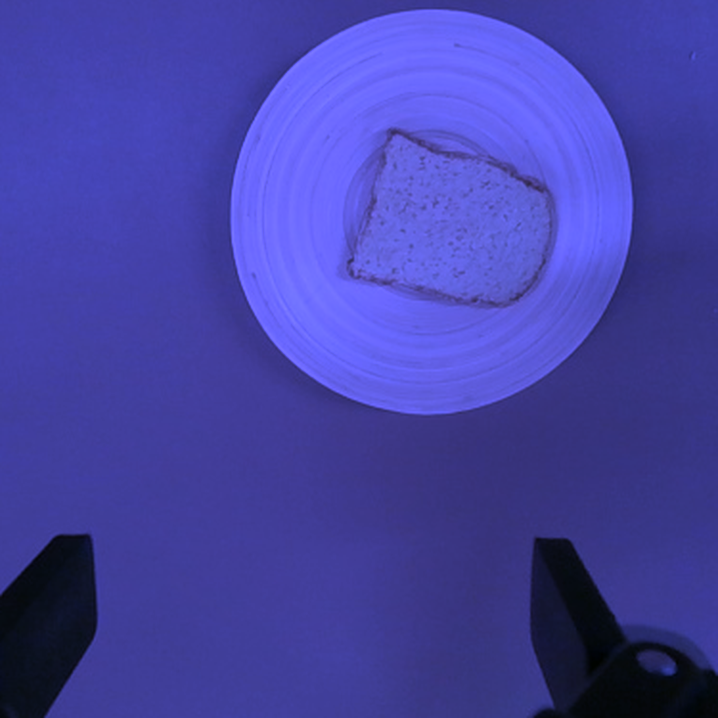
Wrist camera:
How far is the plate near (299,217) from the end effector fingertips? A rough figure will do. 17 inches
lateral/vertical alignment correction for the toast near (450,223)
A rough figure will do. Right by 3 inches, up by 3 inches
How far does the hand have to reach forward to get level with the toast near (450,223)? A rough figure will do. 16 inches
